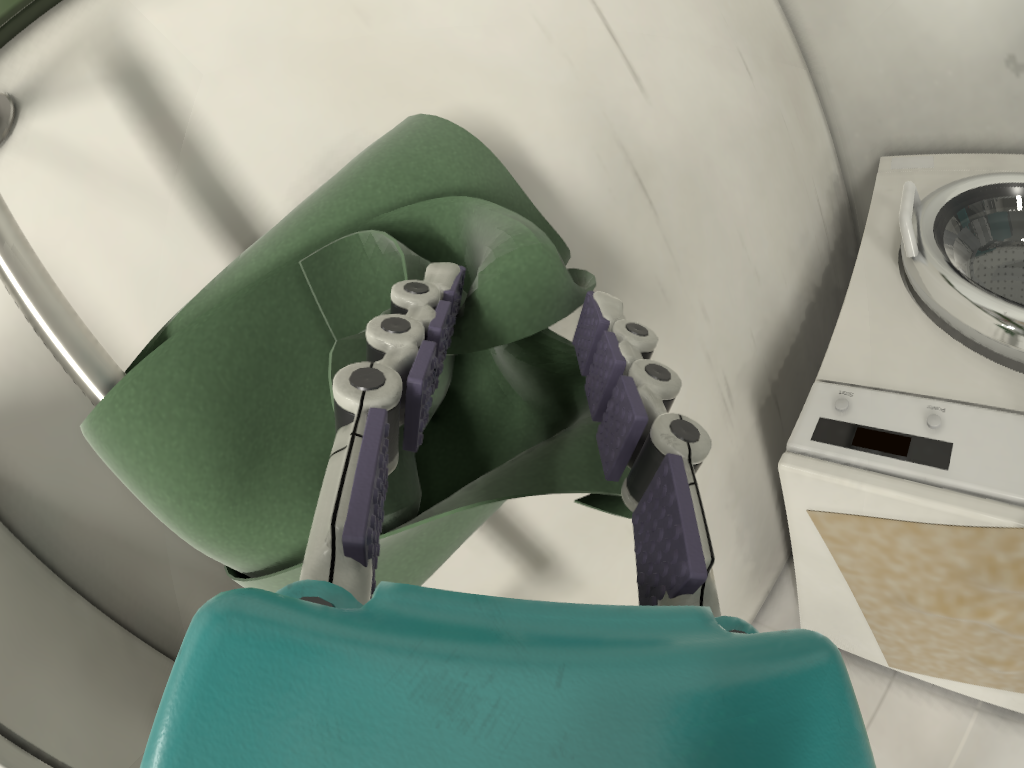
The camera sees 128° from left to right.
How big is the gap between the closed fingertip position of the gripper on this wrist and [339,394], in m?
0.07

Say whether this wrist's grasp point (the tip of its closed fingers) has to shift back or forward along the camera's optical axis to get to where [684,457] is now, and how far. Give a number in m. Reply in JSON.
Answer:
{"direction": "back", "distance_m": 0.055}

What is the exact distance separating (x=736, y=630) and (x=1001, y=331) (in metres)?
0.52

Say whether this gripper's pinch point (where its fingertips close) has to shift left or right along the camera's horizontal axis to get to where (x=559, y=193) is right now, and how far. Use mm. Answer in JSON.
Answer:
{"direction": "right", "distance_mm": 35}

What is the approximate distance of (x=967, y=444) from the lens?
26.4 centimetres

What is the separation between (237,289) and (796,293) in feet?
2.47

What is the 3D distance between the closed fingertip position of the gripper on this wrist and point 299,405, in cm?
9.3

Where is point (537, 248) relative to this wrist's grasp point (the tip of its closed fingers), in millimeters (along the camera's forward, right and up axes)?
(-1, 5, 28)

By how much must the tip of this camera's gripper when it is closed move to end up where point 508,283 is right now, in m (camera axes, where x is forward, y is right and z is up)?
(-0.001, -0.004, 0.015)

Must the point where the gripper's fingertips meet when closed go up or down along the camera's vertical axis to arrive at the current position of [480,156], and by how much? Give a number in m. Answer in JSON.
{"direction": "up", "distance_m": 0.096}

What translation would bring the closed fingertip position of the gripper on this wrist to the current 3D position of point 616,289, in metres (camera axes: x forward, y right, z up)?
(0.240, 0.089, 0.065)

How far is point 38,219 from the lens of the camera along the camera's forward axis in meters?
0.14

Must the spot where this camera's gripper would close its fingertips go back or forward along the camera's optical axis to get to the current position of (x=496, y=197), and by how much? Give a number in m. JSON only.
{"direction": "forward", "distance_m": 0.068}

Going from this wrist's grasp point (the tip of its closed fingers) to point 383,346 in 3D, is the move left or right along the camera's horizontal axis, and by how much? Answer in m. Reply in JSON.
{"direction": "left", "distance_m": 0.034}

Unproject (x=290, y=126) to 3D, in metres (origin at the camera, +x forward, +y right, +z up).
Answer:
(0.222, -0.133, 0.154)

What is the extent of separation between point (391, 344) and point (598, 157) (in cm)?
33.0

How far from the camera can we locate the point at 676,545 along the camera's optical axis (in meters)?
0.08

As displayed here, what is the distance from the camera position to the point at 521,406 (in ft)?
0.73

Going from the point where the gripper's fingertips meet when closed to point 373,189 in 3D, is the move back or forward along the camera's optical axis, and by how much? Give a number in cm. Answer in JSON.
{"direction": "forward", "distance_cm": 3.2}

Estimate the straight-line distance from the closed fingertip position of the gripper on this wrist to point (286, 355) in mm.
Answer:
90
